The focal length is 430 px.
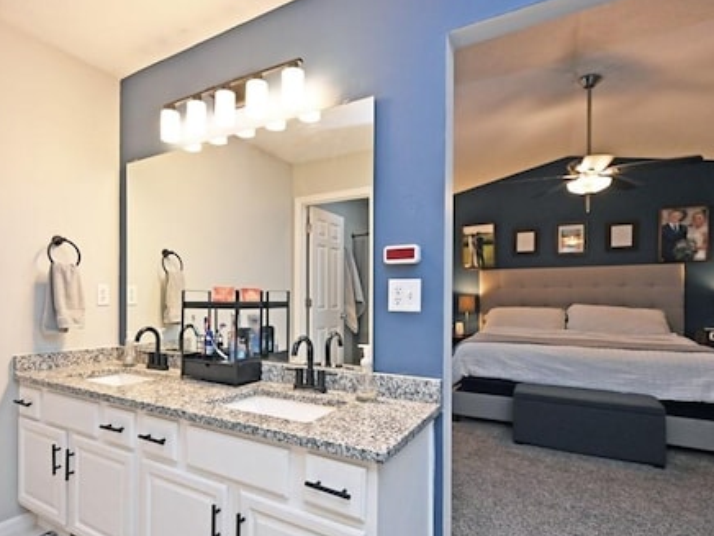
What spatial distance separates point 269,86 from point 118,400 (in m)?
1.54

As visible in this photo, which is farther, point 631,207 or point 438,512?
point 631,207

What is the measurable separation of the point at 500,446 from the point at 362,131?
9.38 feet

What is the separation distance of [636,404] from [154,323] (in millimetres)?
3319

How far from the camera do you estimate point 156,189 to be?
2331mm

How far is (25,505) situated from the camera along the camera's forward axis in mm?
1793

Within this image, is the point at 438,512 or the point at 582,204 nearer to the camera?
the point at 438,512

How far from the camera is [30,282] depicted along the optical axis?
194cm

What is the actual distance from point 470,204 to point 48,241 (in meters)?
5.60

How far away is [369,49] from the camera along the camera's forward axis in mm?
1778

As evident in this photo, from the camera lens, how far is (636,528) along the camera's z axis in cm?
234

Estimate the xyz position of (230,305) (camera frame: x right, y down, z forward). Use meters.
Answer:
(-0.64, 0.19, 2.04)

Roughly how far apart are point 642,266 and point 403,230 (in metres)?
5.08

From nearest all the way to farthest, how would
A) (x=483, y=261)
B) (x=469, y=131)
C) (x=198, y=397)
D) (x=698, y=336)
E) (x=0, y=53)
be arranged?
(x=198, y=397) < (x=0, y=53) < (x=469, y=131) < (x=698, y=336) < (x=483, y=261)

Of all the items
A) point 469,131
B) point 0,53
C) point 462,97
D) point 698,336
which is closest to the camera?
point 0,53

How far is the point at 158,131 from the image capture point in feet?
7.62

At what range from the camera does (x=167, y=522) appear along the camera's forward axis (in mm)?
1387

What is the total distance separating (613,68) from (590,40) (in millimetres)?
562

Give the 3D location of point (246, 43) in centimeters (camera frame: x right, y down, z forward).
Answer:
(-54, -107, 207)

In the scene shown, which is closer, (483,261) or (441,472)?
(441,472)

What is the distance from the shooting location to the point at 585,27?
2.56 metres

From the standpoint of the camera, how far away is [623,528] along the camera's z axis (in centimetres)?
233

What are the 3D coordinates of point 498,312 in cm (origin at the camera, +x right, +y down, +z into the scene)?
(179, 60, 591)
